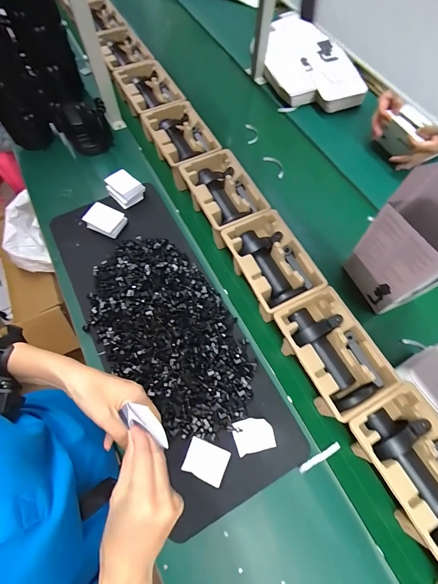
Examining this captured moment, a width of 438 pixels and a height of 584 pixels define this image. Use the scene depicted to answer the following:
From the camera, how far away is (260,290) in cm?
61.3

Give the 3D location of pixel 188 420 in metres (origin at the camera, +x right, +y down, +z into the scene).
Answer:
(-0.059, 0.251, 0.575)

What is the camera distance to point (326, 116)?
1078 millimetres

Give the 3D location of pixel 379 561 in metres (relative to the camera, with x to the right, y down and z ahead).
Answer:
(0.278, 0.464, 0.506)

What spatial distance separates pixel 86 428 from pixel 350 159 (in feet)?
4.197

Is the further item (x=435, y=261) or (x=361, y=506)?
(x=361, y=506)

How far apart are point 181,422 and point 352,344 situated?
1.219 ft

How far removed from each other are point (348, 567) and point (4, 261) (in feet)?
4.474

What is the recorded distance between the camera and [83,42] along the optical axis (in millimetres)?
1440

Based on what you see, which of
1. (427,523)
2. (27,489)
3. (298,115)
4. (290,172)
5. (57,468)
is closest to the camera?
(27,489)

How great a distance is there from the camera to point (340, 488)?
1.850 ft

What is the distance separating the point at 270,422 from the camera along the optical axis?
23.02 inches

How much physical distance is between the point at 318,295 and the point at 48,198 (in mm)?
791

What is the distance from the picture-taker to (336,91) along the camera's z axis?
3.409 feet

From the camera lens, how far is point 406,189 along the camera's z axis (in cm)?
54.5

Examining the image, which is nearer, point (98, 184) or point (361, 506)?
point (361, 506)

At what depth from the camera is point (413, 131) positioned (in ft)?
2.680

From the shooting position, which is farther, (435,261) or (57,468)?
(435,261)

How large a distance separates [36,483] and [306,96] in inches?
47.64

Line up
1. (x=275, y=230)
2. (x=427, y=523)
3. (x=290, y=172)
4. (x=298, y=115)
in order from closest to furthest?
(x=427, y=523) < (x=275, y=230) < (x=298, y=115) < (x=290, y=172)

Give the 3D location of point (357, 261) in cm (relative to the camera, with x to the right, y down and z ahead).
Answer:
(32.6, -7.1, 68.9)

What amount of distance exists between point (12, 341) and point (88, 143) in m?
0.758

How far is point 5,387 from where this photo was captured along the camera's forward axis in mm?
347
